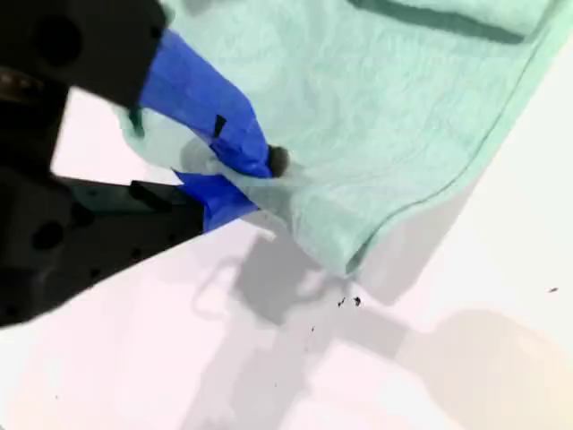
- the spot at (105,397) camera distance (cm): 23.9
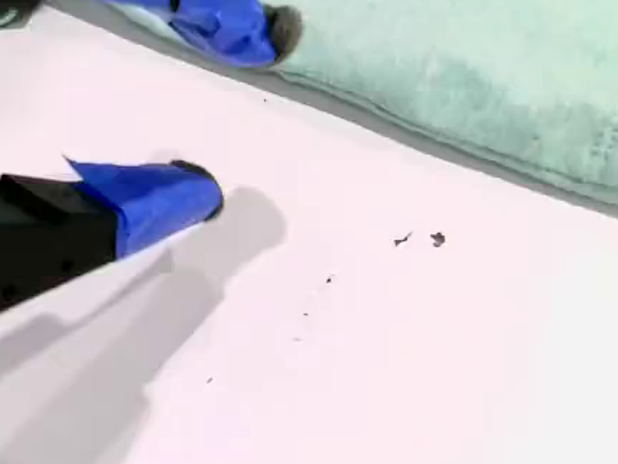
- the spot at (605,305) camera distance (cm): 13.7
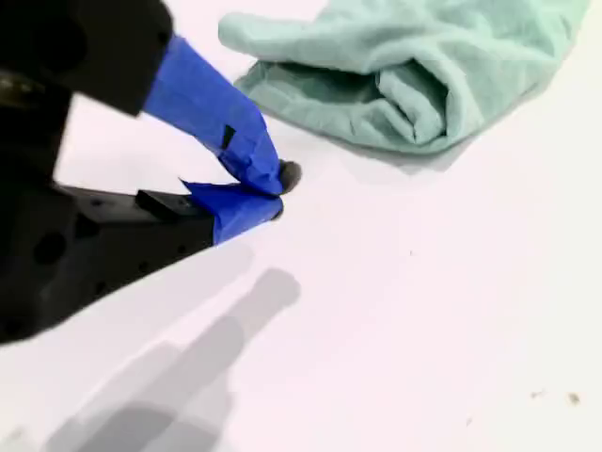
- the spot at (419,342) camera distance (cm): 13.3
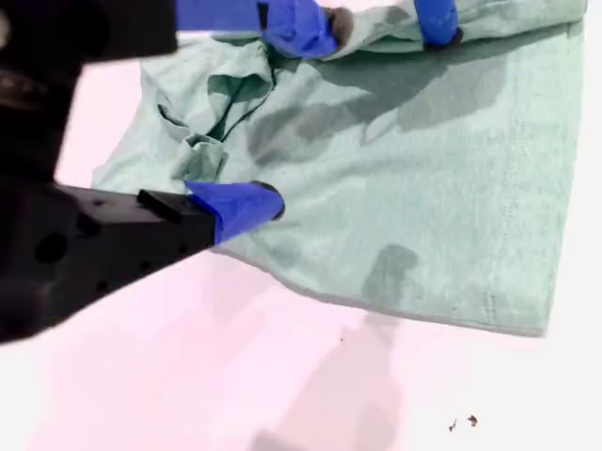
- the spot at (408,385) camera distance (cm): 15.3
